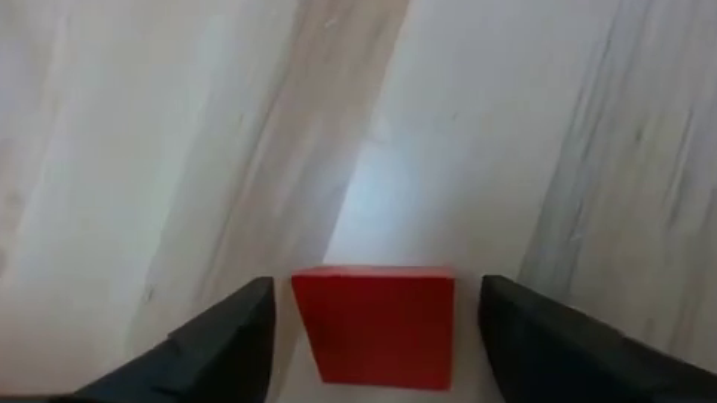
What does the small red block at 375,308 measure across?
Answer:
Looks like 1.3in.
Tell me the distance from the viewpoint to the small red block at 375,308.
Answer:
I'd say 4.1in.
